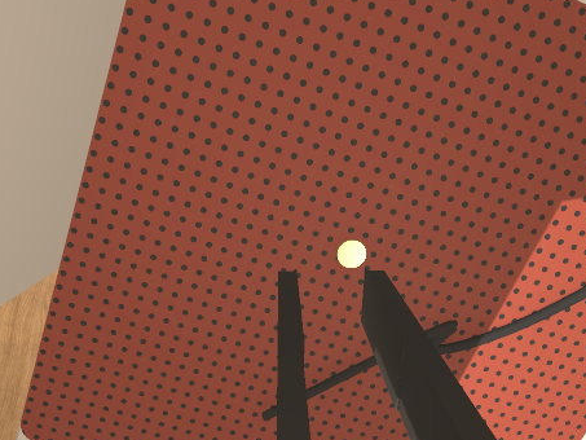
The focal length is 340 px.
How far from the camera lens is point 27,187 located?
0.52 m

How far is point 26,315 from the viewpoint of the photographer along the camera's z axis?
41.49 inches

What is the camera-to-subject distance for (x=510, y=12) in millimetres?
193

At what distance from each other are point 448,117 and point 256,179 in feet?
0.40

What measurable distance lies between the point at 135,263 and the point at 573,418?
34.5 cm

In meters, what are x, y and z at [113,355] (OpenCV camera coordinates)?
(-0.126, 0.094, 0.236)

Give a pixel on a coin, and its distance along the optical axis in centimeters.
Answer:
(351,254), 22.3 centimeters

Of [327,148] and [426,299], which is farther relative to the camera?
[426,299]

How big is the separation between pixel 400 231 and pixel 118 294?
0.629 feet

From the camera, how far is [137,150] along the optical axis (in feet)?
0.66

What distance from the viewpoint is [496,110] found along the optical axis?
206mm

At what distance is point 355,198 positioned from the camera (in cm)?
21.6

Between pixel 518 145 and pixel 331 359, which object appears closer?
pixel 518 145

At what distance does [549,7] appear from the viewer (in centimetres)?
19.3

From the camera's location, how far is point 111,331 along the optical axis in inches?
9.10

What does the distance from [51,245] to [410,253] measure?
2.288ft

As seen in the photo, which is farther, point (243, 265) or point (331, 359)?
point (331, 359)

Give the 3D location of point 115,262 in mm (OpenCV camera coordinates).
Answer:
(-116, 27, 219)
